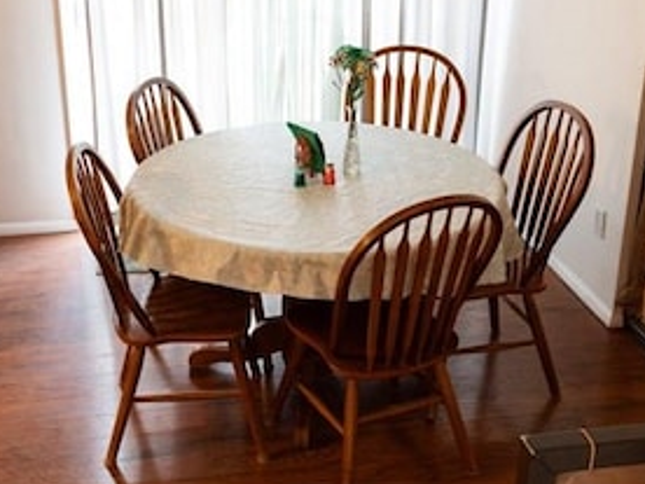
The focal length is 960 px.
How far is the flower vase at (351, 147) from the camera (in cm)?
315.8
